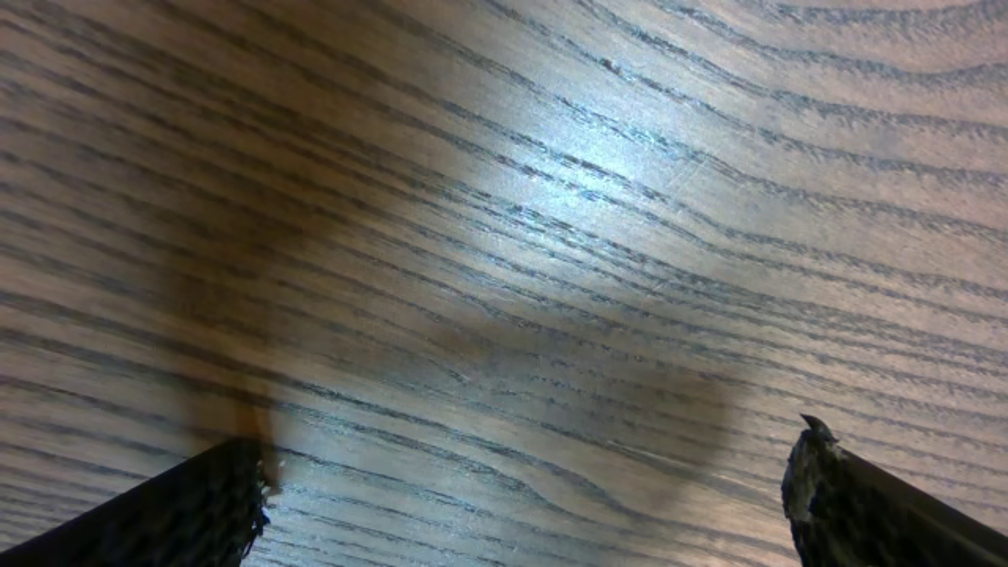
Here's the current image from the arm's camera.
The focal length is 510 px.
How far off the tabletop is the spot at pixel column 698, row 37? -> Roughly 0.0 centimeters.
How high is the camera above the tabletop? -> Roughly 9.1 centimeters.
